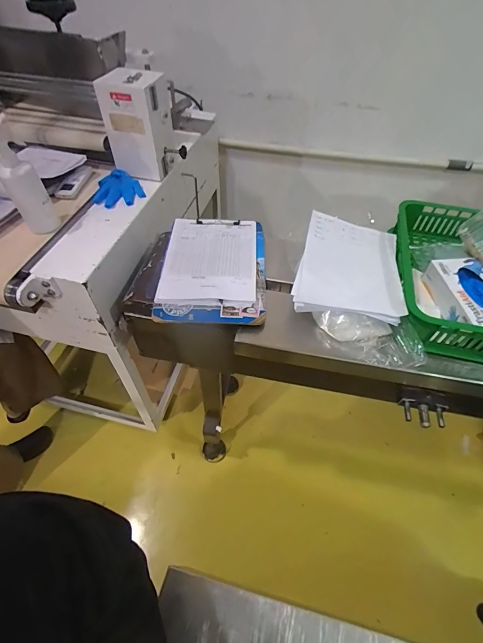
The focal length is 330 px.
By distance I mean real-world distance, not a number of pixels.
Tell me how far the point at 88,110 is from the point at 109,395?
1.18m

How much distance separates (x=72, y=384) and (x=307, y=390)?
113.2cm

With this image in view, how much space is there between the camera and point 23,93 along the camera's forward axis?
30.84 inches

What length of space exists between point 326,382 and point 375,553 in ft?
2.21

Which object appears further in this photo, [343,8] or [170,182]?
[343,8]

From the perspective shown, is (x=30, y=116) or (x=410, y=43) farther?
(x=410, y=43)

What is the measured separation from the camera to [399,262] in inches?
28.70

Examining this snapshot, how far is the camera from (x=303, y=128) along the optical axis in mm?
1454

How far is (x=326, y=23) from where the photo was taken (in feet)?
3.97

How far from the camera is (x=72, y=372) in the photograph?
5.164ft

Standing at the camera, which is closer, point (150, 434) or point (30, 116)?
point (30, 116)

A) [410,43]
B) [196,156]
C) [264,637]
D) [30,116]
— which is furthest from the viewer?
[410,43]

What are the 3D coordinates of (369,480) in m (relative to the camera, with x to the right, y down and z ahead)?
(0.549, 0.681, 1.391)

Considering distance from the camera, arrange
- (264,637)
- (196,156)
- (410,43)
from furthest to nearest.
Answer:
(410,43), (196,156), (264,637)

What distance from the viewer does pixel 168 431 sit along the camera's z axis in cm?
141.6

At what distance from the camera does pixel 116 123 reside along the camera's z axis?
0.76 metres

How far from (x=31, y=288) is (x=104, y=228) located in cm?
21.3

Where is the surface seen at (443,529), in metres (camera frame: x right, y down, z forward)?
(0.777, 0.800, 1.244)

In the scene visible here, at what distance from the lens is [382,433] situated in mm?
1448

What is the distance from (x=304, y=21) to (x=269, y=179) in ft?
1.79

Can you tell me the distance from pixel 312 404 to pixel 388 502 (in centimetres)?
49.4

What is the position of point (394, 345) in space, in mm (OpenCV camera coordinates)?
(305, 48, 652)

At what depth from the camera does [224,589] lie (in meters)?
0.46
